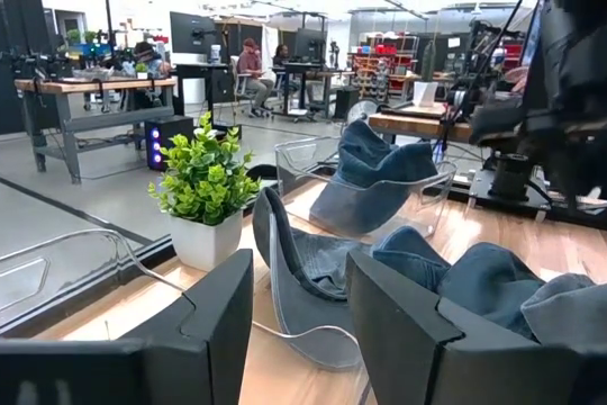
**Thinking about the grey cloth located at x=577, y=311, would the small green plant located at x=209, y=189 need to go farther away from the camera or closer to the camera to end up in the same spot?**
Closer

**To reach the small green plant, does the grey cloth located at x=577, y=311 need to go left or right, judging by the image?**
Left

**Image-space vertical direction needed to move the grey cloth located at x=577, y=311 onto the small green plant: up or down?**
Up

